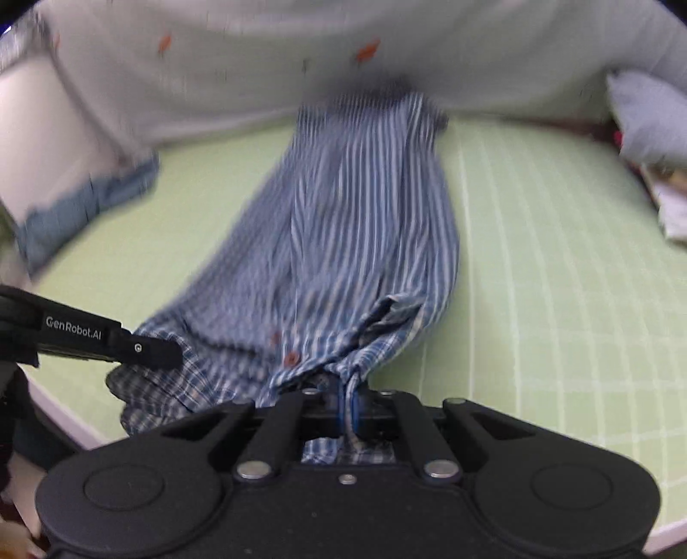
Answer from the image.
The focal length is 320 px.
which is nearer, the mat at (558, 280) or the point at (519, 66) the mat at (558, 280)
Which of the point at (557, 511) or the point at (603, 439) is the shorter distance from the camera? the point at (557, 511)
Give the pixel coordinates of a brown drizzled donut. I can't tell, because I don't see any brown drizzled donut.
